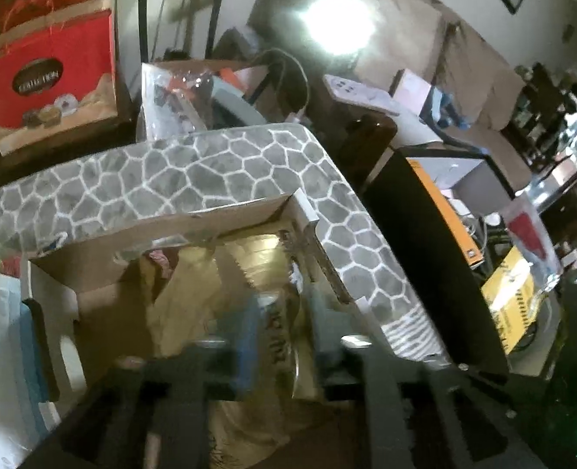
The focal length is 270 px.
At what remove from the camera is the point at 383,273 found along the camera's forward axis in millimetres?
239

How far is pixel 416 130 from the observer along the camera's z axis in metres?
0.611

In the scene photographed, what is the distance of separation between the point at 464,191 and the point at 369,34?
1.938ft

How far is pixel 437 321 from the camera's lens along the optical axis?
23.9cm

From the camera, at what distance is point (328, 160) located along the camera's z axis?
296mm

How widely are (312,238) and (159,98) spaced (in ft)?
1.674

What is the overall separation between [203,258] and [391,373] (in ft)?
0.334

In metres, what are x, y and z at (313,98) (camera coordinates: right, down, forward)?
(0.052, -0.277, 0.495)

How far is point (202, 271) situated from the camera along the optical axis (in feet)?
0.418

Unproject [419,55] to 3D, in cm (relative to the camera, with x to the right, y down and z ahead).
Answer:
(50.9, -67.9, 76.5)

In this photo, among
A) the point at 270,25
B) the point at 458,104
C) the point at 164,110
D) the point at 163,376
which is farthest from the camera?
the point at 458,104

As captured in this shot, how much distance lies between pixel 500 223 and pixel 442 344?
0.219m

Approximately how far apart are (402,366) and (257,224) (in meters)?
0.122

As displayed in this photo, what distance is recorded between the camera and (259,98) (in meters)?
0.586

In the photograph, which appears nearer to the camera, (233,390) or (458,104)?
(233,390)

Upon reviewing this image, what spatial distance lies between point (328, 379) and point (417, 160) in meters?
0.298

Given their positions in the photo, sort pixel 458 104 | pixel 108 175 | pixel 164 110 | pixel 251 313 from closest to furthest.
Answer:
1. pixel 251 313
2. pixel 108 175
3. pixel 164 110
4. pixel 458 104

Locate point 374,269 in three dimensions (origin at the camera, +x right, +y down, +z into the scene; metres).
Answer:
(0.079, 0.032, 0.239)

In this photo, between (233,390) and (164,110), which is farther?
(164,110)

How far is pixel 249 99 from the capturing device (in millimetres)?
567

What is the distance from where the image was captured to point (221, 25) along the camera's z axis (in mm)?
742

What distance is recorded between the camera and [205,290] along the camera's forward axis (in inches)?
4.86
